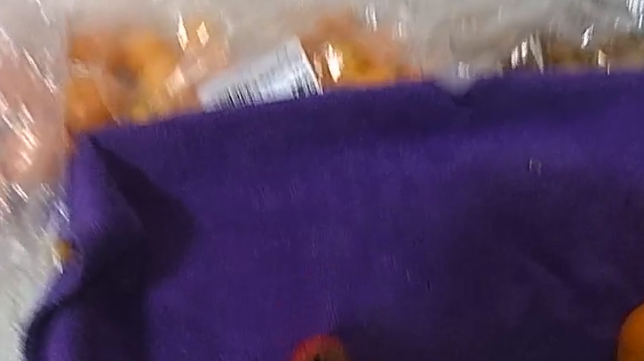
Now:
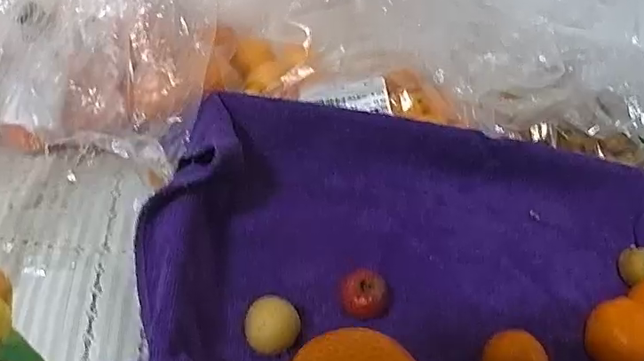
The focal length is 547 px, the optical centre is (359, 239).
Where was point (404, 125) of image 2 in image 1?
[339, 100]
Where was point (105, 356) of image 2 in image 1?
out of view
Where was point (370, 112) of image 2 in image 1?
[291, 96]
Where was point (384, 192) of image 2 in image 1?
[333, 195]
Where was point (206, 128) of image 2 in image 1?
[78, 196]
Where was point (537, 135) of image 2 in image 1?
[517, 58]
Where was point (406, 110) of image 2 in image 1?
[337, 75]
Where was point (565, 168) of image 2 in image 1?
[563, 95]
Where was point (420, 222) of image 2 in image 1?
[387, 224]
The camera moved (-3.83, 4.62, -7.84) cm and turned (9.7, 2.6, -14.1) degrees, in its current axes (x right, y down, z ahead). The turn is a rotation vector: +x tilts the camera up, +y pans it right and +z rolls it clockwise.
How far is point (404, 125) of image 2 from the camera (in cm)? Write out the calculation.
Same point in image 1: (339, 100)
Lens distortion: small
Corrected for the turn = (339, 100) rotated by (-9.7, -2.6, 14.1) degrees = (338, 191)
Shift in x = 338 - 404 = -66 px
Pixels from centre = 338 - 359 = -21 px
Depth = (focal length * move right - pixels from centre * move ahead) / shift = (547 * (-3.83) - (-21) * (-7.84)) / (-66) = (-2095.01 - 164.64) / (-66) = -2259.65 / (-66) = 34.2 cm
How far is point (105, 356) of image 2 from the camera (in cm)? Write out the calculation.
Same point in image 1: out of view, so can't triangulate
Estimated depth ~ 21.9 cm
